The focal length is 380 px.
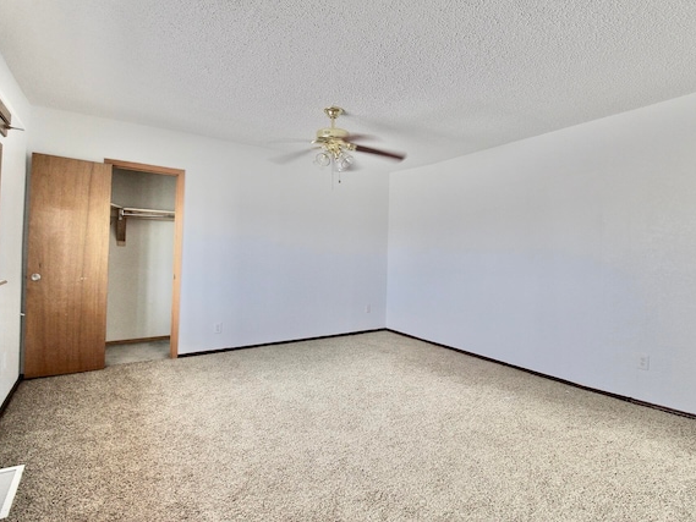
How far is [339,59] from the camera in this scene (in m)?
2.47

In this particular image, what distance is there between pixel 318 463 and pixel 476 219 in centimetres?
336

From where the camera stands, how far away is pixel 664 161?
9.78 feet

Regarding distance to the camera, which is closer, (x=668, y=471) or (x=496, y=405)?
(x=668, y=471)

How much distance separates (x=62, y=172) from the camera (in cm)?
354

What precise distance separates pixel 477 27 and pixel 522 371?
3266mm

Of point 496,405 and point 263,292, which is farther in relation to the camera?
point 263,292

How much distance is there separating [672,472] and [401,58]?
2896mm

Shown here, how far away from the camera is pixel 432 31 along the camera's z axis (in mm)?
2136

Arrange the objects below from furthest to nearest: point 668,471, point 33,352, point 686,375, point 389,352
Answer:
point 389,352
point 33,352
point 686,375
point 668,471

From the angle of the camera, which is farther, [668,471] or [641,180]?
[641,180]

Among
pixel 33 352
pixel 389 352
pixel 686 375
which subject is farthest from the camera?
pixel 389 352

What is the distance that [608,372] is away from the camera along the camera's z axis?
10.8ft

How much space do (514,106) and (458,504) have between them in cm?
292

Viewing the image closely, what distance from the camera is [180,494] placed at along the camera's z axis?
1868 millimetres

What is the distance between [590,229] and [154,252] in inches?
193

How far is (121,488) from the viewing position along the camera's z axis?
191 cm

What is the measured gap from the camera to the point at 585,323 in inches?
136

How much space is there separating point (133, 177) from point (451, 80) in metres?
3.98

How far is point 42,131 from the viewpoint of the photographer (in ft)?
11.7

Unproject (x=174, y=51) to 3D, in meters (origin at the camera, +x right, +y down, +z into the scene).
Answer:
(-1.10, -1.33, 2.46)

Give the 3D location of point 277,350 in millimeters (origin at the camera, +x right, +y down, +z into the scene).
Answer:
(-841, 1064, 4588)

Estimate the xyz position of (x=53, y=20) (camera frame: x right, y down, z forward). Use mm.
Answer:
(-1633, -1336, 2172)
